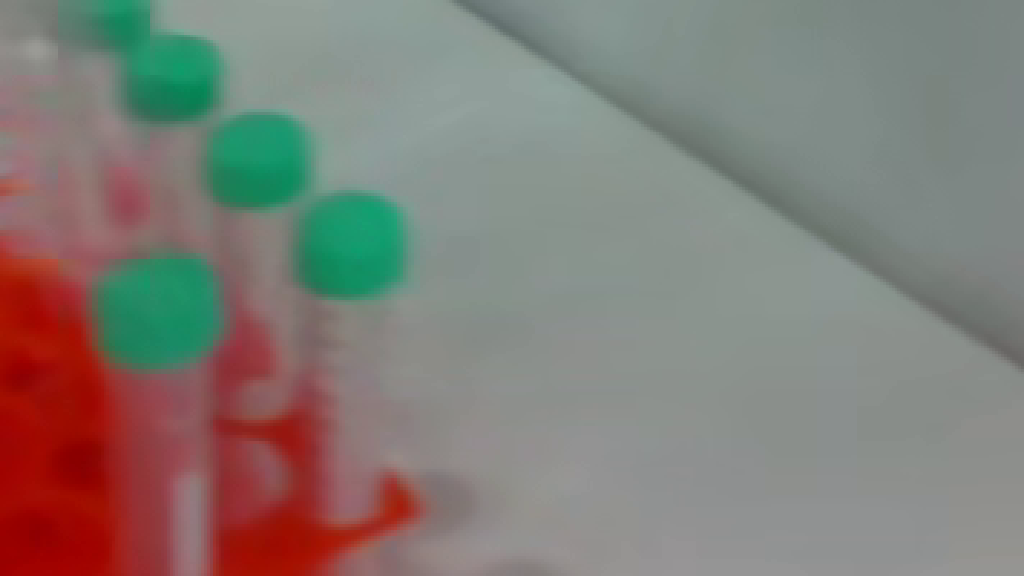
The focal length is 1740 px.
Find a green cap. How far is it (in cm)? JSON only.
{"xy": [159, 315], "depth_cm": 30.3}
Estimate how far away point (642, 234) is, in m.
0.564
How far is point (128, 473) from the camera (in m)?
0.322
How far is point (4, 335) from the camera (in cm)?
40.8
